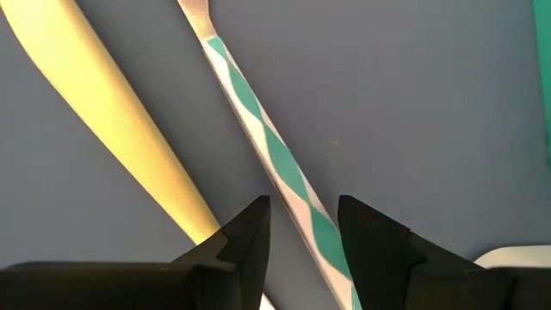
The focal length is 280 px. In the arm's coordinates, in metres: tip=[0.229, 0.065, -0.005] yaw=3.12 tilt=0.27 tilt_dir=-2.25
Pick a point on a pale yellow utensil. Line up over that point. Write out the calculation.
Pale yellow utensil: at (120, 129)
Spot straight below the gripper: (304, 206)
Gap right in the image ~ -0.063 m
Gap up in the image ~ 0.031 m
Image right, in the arm's axes = (cos(yaw), sin(yaw)) = (cos(3.12), sin(3.12)) = (-1.000, 0.022)
Image up, in the arm's axes = (-sin(yaw), cos(yaw)) = (-0.022, -1.000)
Move = gap right * image right + gap up * image up = -0.063 * (-1.000, 0.022) + 0.031 * (-0.022, -1.000) = (0.062, -0.032) m
Goal = tip + move = (0.229, 0.065) + (0.062, -0.032) = (0.291, 0.033) m
Distance to move = sqrt(0.062**2 + (-0.032)**2) = 0.070 m
Lined up before moving (within 0.02 m)? 0.070 >= 0.02, so no
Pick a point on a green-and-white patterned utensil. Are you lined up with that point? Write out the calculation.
Green-and-white patterned utensil: at (271, 159)
Spot straight below the gripper: (304, 206)
Gap right in the image ~ -0.012 m
Gap up in the image ~ 0.019 m
Image right, in the arm's axes = (cos(yaw), sin(yaw)) = (cos(3.12), sin(3.12)) = (-1.000, 0.022)
Image up, in the arm's axes = (-sin(yaw), cos(yaw)) = (-0.022, -1.000)
Move = gap right * image right + gap up * image up = -0.012 * (-1.000, 0.022) + 0.019 * (-0.022, -1.000) = (0.012, -0.019) m
Goal = tip + move = (0.229, 0.065) + (0.012, -0.019) = (0.241, 0.046) m
Distance to move = sqrt(0.012**2 + (-0.019)**2) = 0.022 m
Lined up (within 0.02 m)? 0.022 >= 0.02, so no
